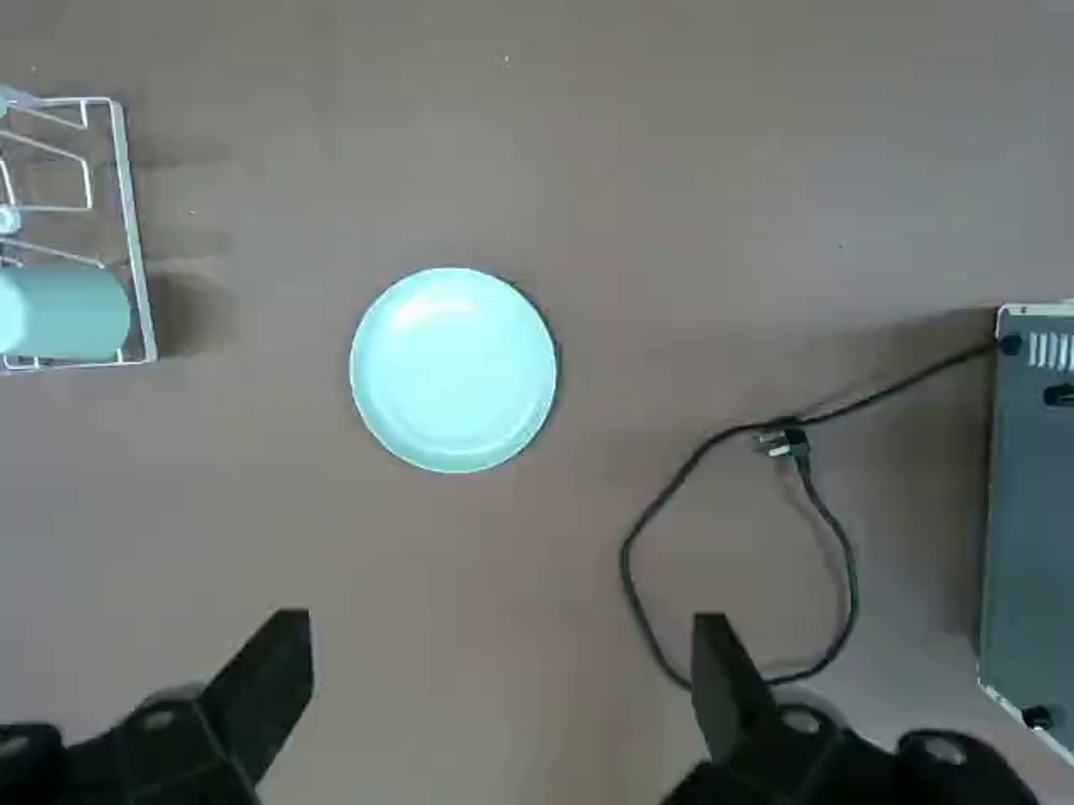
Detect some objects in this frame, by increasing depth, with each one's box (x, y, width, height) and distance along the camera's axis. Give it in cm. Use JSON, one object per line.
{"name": "light blue cup", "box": [0, 265, 131, 94], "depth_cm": 48.6}
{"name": "white wire dish rack", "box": [0, 86, 158, 288], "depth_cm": 57.5}
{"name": "light blue plate", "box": [349, 268, 208, 205], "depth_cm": 58.9}
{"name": "black power cord", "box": [619, 335, 403, 356], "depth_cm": 59.2}

